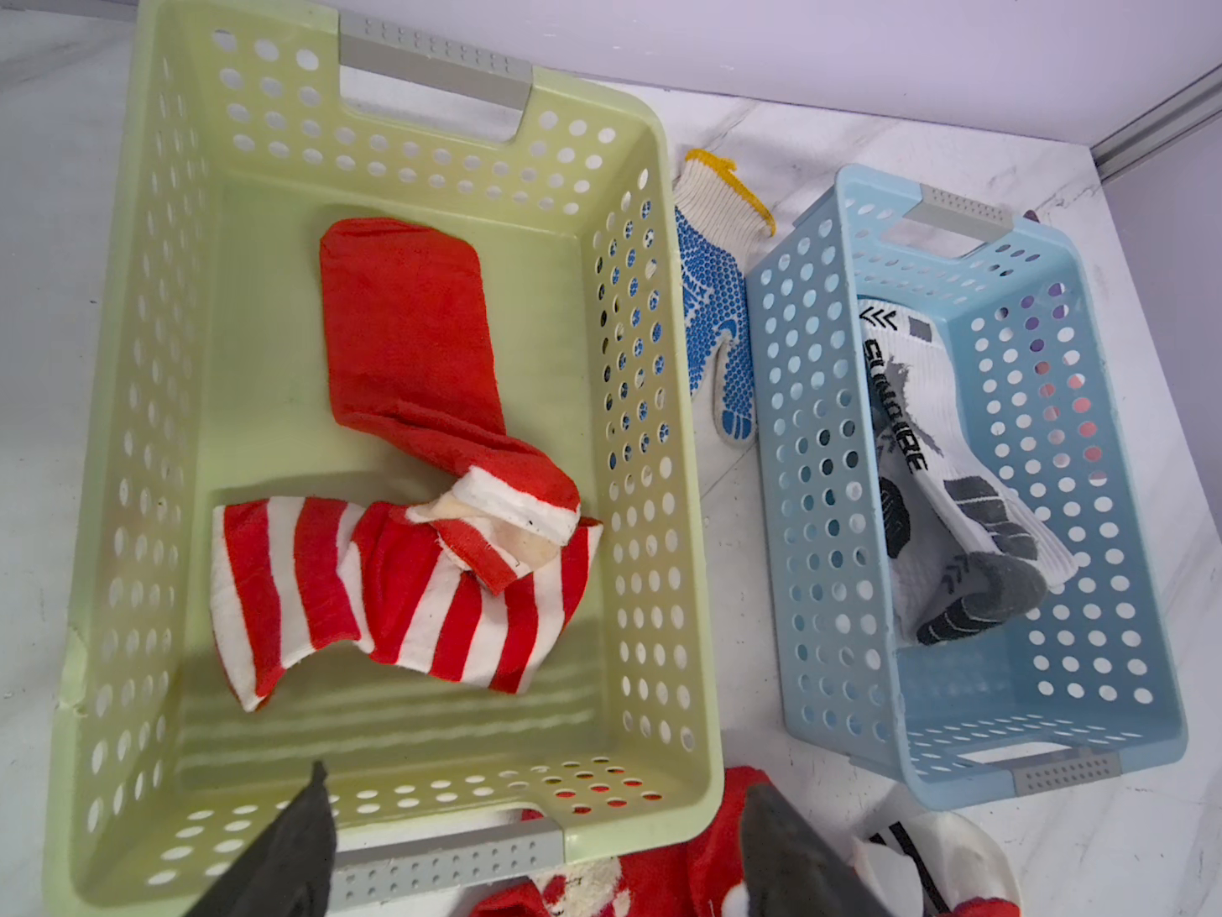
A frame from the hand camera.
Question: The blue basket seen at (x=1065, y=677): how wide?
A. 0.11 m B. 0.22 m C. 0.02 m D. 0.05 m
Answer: B

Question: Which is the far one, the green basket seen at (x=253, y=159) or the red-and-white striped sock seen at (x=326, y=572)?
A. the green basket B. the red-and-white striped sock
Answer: A

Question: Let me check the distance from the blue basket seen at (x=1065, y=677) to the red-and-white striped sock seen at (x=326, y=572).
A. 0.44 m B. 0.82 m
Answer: A

